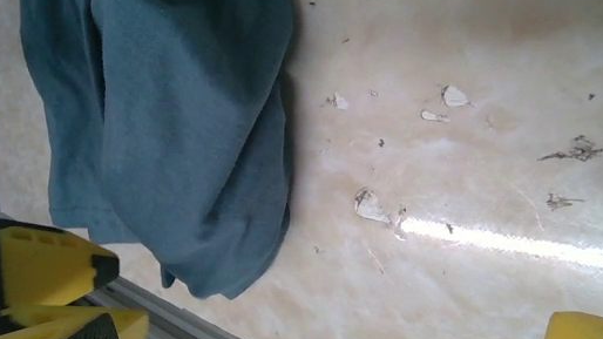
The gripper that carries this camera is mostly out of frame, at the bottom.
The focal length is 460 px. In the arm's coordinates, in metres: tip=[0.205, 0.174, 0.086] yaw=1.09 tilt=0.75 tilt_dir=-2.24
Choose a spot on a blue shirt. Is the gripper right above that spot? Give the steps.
Blue shirt: pixel (170, 86)
Where the gripper would land: (492, 216)
Error right in the image: about -0.097 m
Error up in the image: about 0.037 m
Image right, in the arm's axes = (cos(yaw), sin(yaw)) = (cos(1.09), sin(1.09)) = (0.462, 0.887)
Image up, in the arm's axes = (-sin(yaw), cos(yaw)) = (-0.887, 0.462)
Move = error right * image right + error up * image up = -0.097 * (0.462, 0.887) + 0.037 * (-0.887, 0.462) = (-0.078, -0.069) m
Goal = tip + move = (0.205, 0.174) + (-0.078, -0.069) = (0.127, 0.105) m
Distance to move = sqrt((-0.078)^2 + (-0.069)^2) = 0.104 m
Lined up (within 0.02 m)? 0.104 >= 0.02, so no
